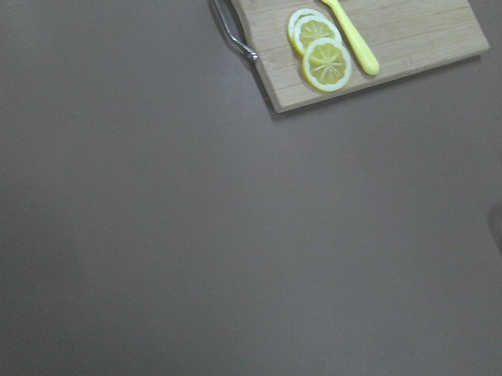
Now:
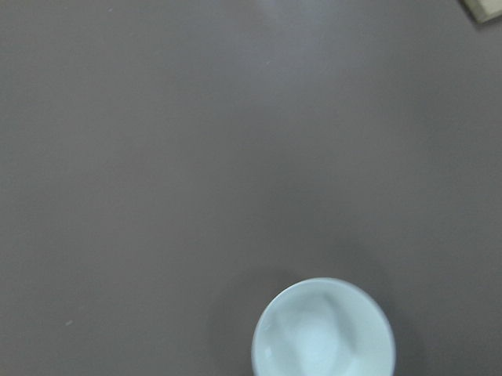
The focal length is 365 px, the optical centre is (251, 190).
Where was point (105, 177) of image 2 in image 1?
out of view
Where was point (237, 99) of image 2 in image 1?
out of view
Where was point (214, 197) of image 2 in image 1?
out of view
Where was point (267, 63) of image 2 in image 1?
out of view
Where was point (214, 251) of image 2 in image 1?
out of view
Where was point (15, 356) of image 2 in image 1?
out of view
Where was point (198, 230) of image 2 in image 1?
out of view
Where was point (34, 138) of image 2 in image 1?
out of view
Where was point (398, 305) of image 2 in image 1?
out of view
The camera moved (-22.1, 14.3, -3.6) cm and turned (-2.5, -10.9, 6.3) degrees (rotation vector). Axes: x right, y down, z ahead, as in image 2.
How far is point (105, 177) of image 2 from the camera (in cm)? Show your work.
Match in image 1: out of view, so can't triangulate
Depth by eye ≈ 35.4 cm
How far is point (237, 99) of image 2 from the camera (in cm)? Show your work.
Match in image 1: out of view, so can't triangulate
Depth by eye ≈ 37.7 cm
